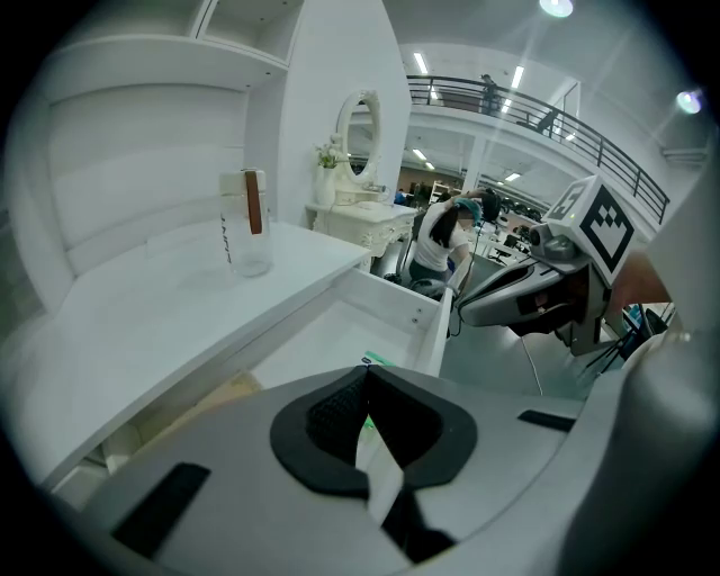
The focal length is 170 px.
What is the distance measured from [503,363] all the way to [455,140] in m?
4.669

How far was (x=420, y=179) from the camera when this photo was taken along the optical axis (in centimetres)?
415.9

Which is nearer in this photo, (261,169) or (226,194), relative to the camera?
(226,194)

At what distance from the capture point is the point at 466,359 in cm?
130.0

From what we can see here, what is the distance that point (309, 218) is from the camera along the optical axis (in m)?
0.979

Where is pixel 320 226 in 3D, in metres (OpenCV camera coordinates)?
(-0.238, -0.350, 0.948)

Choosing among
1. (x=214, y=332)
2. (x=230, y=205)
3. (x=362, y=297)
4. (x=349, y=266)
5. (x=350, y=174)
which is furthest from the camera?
(x=350, y=174)

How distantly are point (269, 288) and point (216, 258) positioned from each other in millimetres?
174

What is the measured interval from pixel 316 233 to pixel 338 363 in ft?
1.196

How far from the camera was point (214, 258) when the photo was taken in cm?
28.3

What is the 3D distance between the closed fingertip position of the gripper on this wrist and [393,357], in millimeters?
230

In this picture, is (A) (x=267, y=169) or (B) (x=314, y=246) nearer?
(B) (x=314, y=246)

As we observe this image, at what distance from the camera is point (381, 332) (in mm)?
368

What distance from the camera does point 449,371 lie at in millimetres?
1189

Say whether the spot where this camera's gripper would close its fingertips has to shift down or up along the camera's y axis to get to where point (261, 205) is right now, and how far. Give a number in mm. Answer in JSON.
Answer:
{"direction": "up", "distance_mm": 164}

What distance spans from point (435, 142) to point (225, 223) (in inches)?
203.51

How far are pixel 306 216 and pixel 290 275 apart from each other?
81.1 centimetres

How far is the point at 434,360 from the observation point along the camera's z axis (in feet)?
0.624

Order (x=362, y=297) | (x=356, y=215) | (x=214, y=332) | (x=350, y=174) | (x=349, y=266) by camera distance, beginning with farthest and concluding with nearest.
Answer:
(x=350, y=174), (x=356, y=215), (x=362, y=297), (x=349, y=266), (x=214, y=332)

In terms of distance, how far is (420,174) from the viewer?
4101 millimetres

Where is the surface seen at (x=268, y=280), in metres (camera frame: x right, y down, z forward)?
(-0.147, -0.009, 0.251)

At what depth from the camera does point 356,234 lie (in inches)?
33.84

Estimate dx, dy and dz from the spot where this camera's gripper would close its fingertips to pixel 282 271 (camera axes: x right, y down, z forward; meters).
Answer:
(-0.143, -0.079, 0.169)

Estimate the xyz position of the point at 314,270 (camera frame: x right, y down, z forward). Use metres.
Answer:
(-0.083, -0.029, 0.299)

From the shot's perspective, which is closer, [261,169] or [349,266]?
[349,266]

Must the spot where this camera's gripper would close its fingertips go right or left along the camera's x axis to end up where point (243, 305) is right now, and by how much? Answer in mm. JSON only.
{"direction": "left", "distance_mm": 162}

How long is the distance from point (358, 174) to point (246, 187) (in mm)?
1322
